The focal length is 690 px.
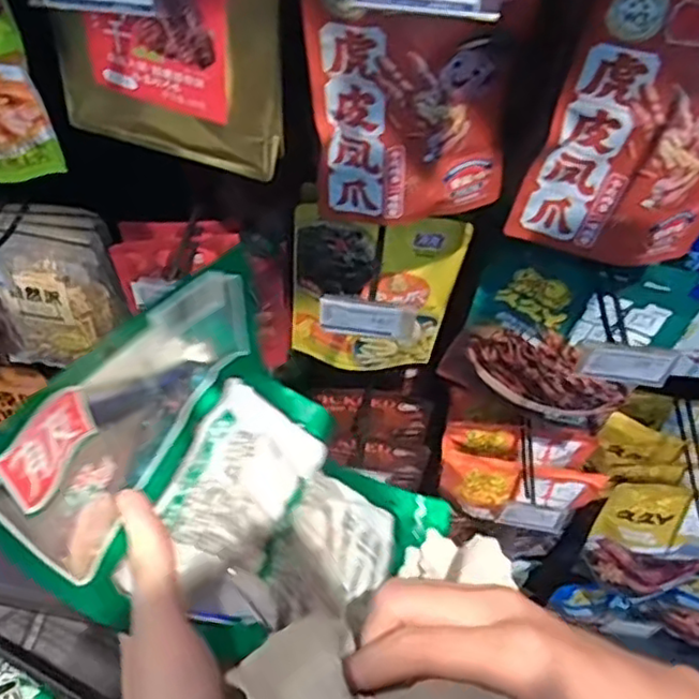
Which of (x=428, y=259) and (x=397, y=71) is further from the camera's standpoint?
(x=428, y=259)

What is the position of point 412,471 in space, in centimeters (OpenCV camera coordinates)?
(8.8, 17.1, 98.2)

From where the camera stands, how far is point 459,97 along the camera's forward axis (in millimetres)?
521

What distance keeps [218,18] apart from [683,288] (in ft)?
1.644

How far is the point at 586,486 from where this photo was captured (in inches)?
36.33

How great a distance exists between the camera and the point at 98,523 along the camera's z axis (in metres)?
0.296

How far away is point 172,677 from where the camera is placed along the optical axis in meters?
0.254

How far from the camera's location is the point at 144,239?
2.259 feet

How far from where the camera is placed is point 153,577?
0.273 metres

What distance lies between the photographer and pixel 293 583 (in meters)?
0.323

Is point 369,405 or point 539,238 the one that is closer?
point 539,238

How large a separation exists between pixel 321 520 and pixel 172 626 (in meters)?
0.107

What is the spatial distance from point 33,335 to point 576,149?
24.40 inches

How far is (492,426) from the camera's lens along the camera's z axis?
96.8cm

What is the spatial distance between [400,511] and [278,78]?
1.066 feet

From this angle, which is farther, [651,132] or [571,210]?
[571,210]

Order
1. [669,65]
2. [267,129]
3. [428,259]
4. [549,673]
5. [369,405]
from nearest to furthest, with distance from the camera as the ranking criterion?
[549,673]
[669,65]
[267,129]
[428,259]
[369,405]

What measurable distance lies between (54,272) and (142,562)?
0.537 m

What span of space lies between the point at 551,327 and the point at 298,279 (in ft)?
0.910

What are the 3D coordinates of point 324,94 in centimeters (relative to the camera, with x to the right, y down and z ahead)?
(-1.9, -19.2, 51.0)

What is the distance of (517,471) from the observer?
914 mm

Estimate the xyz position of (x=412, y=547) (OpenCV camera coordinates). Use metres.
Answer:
(0.036, 0.115, 0.407)

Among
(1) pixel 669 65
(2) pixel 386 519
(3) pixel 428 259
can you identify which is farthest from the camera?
(3) pixel 428 259
